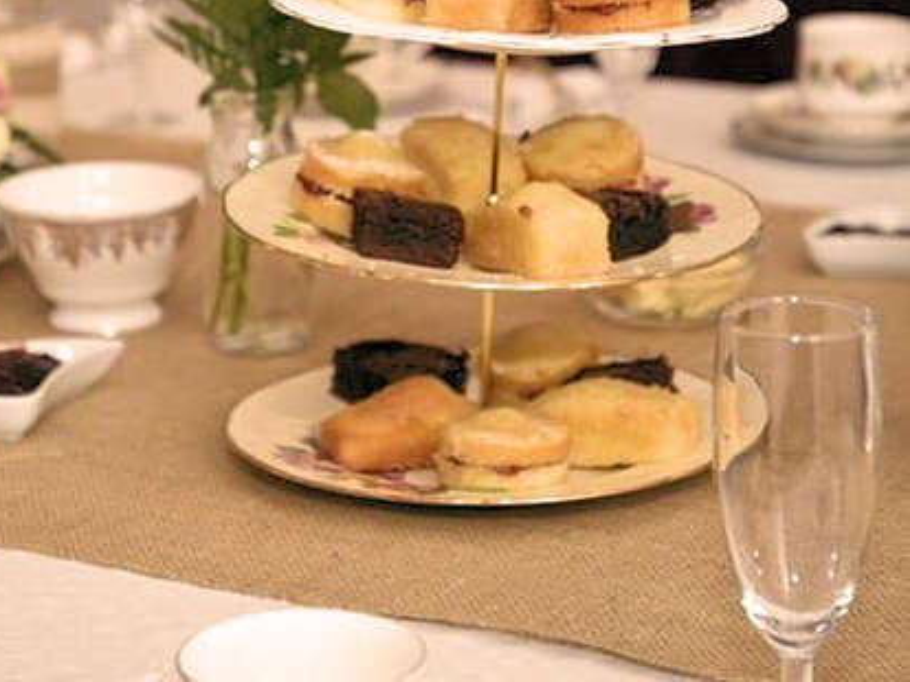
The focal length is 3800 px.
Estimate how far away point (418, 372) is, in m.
1.657
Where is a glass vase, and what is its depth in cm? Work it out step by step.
Pixel: (238, 262)
Opposite edges: (236, 93), (260, 355)
Size in pixels = sqrt((260 - 236)^2 + (355 - 93)^2) = 263 px
Physical size: about 12.5 cm
Depth = focal length * physical size / size in pixels = 3800 * 12.5 / 263 = 180.6 cm
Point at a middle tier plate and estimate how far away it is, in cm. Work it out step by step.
Pixel: (664, 177)
Opposite edges: (229, 216), (757, 234)
Size in pixels = sqrt((757 - 229)^2 + (234 - 216)^2) = 528 px
Physical size: about 23.0 cm
Depth = focal length * physical size / size in pixels = 3800 * 23.0 / 528 = 165.5 cm
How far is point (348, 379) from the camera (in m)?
1.686
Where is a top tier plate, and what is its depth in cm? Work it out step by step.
Pixel: (702, 27)
Opposite edges: (271, 1), (777, 23)
Size in pixels = sqrt((777 - 271)^2 + (23 - 1)^2) = 506 px
Physical size: about 21.5 cm
Depth = focal length * physical size / size in pixels = 3800 * 21.5 / 506 = 161.5 cm
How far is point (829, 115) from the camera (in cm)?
214.4
